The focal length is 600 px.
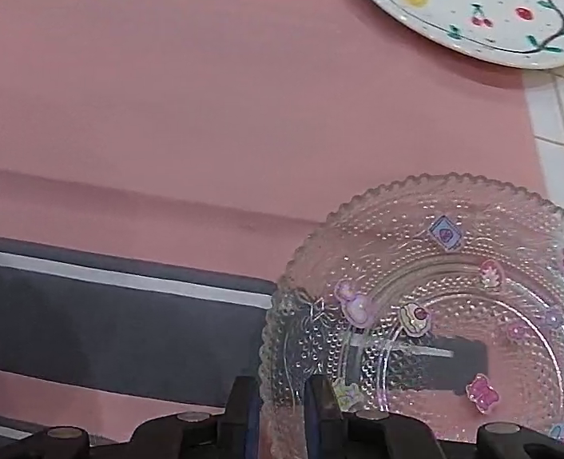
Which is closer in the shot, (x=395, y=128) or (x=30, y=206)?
(x=30, y=206)

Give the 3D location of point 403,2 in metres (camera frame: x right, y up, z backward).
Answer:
(0.057, 0.109, -0.267)

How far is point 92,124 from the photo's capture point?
21.3cm

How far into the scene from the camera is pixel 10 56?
0.22 meters

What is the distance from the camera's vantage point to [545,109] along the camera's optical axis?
0.26 m

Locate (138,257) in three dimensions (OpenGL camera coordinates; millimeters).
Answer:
(-47, -9, -191)

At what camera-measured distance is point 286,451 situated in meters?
0.16

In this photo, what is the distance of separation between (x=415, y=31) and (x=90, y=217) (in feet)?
0.57

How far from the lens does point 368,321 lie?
0.18 meters

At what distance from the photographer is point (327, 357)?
176 millimetres

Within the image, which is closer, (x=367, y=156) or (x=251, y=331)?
(x=251, y=331)

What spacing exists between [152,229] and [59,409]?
0.221 feet

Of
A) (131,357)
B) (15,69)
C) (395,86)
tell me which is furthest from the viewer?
(395,86)

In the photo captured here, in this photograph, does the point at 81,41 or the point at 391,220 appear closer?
the point at 391,220

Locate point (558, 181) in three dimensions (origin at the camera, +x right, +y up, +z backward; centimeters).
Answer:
(12.1, 2.2, -24.1)

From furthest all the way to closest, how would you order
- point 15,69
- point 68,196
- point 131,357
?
point 15,69, point 68,196, point 131,357

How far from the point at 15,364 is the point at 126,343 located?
1.42 inches

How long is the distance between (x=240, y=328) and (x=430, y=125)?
0.12 metres

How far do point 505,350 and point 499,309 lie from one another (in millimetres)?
14

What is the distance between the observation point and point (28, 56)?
0.735ft

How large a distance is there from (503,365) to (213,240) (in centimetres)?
10.5

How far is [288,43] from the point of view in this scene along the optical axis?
0.25 meters

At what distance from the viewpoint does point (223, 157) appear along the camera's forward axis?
215 mm
